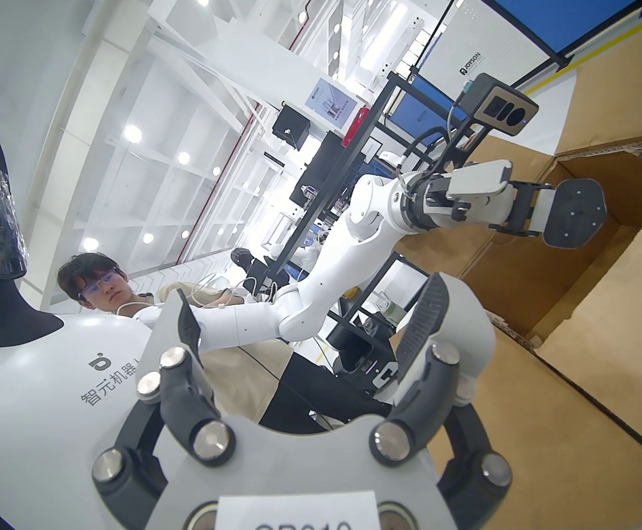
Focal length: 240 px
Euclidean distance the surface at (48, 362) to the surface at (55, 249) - 160 in.
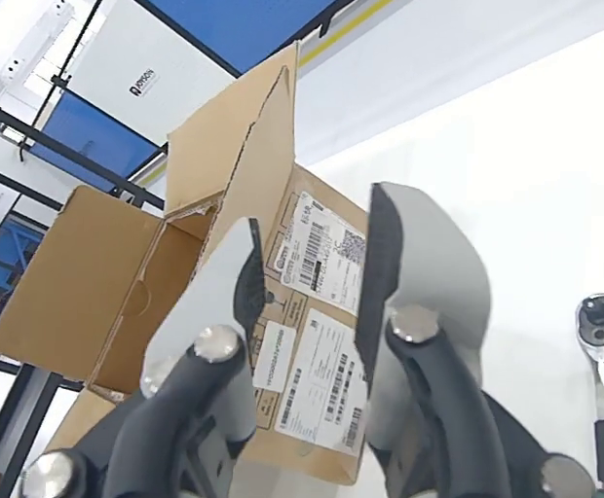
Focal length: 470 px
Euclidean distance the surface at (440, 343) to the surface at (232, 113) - 18 in.
